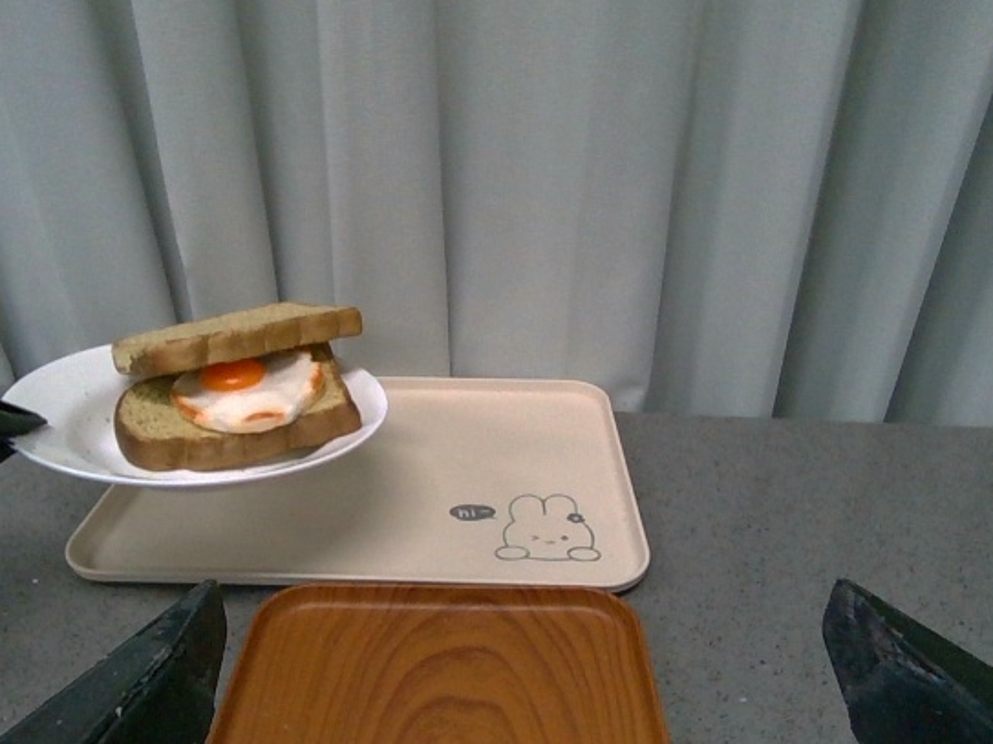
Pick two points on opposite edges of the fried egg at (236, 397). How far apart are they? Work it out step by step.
Real span ≈ 8.0 cm
Opposite edges: (179, 408), (321, 383)
Span in the image = √((321 − 179)² + (408 − 383)²) = 144 px
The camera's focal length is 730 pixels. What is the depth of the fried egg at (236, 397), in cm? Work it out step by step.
Distance from the camera = focal length × real span ÷ span in the image = 730 × 8.0 ÷ 144 = 40.6 cm
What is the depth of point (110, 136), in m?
0.56
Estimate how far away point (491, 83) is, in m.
0.53
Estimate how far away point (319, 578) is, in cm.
45.1
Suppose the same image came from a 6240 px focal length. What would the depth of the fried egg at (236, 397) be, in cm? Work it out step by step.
Distance from the camera = focal length × real span ÷ span in the image = 6240 × 8.0 ÷ 144 = 346.7 cm
